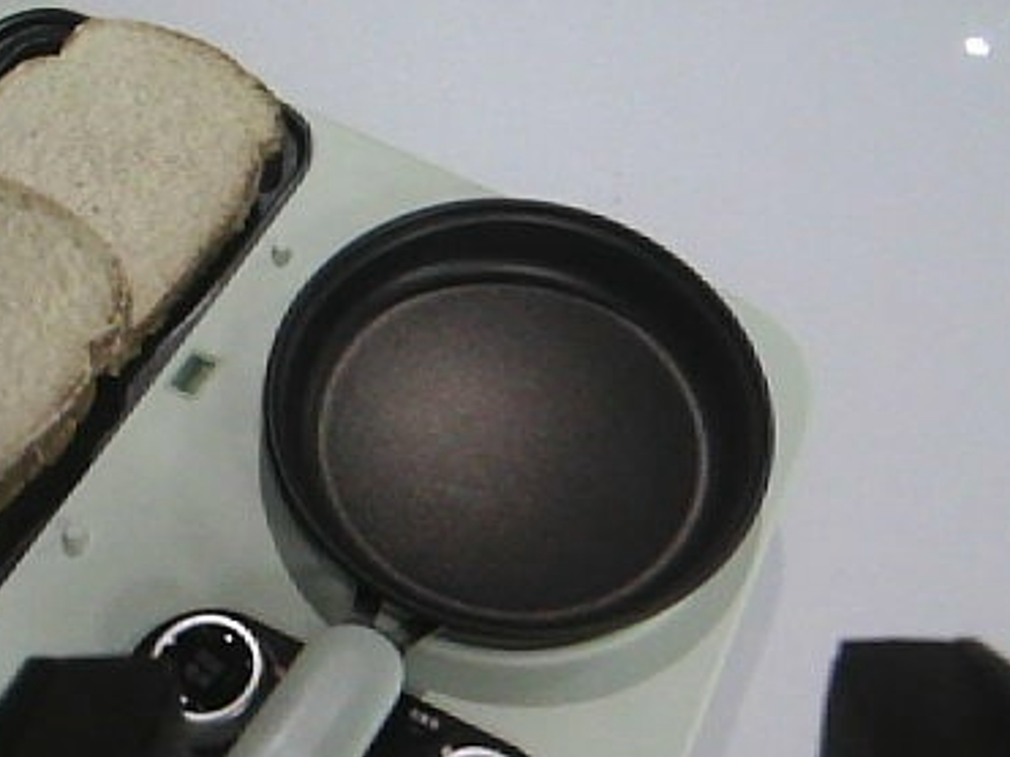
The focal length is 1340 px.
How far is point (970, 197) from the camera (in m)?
0.596
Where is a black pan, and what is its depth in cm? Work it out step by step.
Pixel: (521, 409)
Edge pixels: (347, 250), (688, 591)
Apparent span = sqrt((688 - 347)**2 + (591 - 250)**2) = 482 px
Actual span ~ 15.6 cm
Distance = focal length * actual span / apparent span = 1340 * 15.6 / 482 = 43.4 cm
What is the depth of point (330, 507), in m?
0.412
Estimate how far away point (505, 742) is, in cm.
37.9
